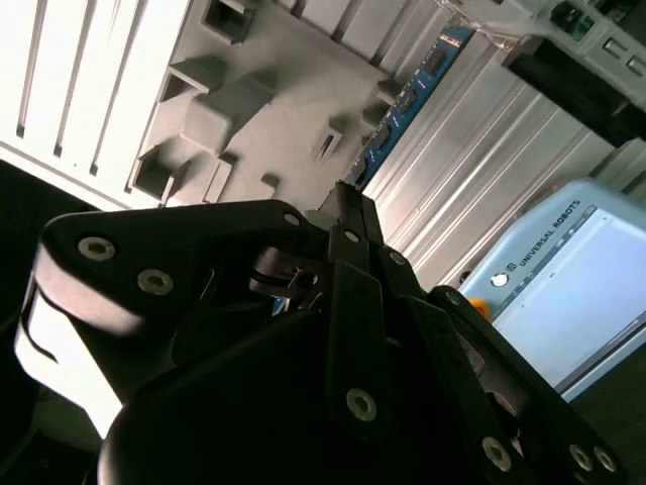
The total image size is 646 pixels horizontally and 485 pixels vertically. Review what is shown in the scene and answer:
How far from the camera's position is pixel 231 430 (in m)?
0.06

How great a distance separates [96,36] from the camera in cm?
36.0

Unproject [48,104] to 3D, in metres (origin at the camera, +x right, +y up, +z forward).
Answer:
(-0.273, 0.135, 0.396)

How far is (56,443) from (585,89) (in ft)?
8.45

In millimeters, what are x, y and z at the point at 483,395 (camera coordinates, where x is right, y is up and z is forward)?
(33, -32, 82)

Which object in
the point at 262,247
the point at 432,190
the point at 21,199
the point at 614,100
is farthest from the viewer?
the point at 21,199

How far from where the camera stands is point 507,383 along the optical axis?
103 millimetres

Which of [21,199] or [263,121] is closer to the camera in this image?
[263,121]

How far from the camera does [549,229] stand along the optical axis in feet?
1.23

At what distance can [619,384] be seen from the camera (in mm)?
1684

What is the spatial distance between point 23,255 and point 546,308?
1.71 meters

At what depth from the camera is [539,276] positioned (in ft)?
1.33

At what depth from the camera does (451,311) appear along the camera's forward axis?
119 millimetres

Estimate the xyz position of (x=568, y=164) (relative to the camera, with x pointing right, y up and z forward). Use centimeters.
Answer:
(23.8, 7.2, 38.1)

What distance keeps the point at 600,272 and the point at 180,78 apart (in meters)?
0.44

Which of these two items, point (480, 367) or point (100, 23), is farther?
point (100, 23)

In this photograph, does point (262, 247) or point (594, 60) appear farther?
point (594, 60)

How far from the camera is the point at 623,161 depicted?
37.5cm

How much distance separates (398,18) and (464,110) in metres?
0.10

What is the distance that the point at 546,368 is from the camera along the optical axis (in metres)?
0.48

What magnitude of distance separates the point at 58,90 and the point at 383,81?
31.5cm

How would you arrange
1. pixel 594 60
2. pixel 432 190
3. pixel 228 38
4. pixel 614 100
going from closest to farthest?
pixel 594 60, pixel 614 100, pixel 228 38, pixel 432 190

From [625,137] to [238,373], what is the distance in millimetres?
264
